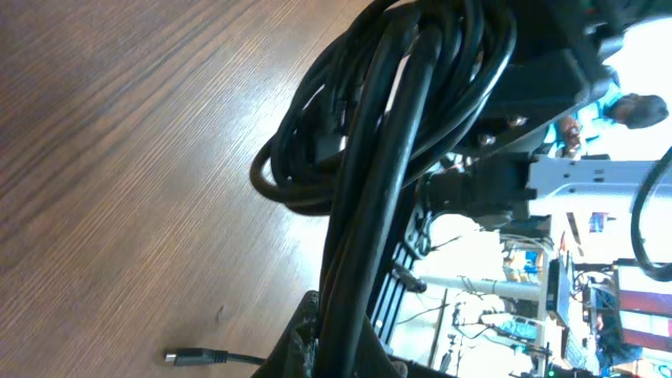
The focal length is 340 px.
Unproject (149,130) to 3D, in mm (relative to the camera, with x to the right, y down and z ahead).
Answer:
(-139, -44, 252)

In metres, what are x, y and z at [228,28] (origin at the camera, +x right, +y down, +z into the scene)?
(-0.097, -0.144, 0.303)

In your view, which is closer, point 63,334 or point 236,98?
point 63,334

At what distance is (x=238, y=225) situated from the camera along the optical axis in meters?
0.305

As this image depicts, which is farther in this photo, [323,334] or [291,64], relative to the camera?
[291,64]

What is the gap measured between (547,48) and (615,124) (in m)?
2.622

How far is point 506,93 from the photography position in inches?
5.37

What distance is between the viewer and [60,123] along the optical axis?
0.696 feet

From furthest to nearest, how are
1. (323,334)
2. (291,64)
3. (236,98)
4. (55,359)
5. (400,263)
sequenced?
1. (400,263)
2. (291,64)
3. (236,98)
4. (55,359)
5. (323,334)

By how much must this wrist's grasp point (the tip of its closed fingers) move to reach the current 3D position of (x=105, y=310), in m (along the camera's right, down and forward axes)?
(-0.154, 0.047, 0.131)

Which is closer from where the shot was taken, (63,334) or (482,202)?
(63,334)

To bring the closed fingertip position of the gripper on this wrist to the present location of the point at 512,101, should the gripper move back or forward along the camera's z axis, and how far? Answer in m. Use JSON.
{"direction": "forward", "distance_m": 0.040}

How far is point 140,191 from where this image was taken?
24.5 cm

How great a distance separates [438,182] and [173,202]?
0.360m

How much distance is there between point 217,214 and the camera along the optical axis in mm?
291

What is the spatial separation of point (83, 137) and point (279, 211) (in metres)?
0.172

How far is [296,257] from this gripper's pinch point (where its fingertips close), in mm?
265

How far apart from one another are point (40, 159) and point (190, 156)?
94mm

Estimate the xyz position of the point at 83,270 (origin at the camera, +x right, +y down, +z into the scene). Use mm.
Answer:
(-164, 52, 218)

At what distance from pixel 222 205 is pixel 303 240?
104 mm

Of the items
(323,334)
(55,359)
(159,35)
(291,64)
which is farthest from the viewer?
(291,64)

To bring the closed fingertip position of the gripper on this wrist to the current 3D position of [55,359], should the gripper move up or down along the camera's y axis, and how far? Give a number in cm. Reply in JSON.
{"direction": "down", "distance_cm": 7.0}

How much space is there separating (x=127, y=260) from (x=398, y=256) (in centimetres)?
32.8

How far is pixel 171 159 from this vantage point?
0.862ft

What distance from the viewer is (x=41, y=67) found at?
0.206 metres

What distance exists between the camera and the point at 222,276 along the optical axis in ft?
0.956

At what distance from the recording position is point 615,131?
2144 mm
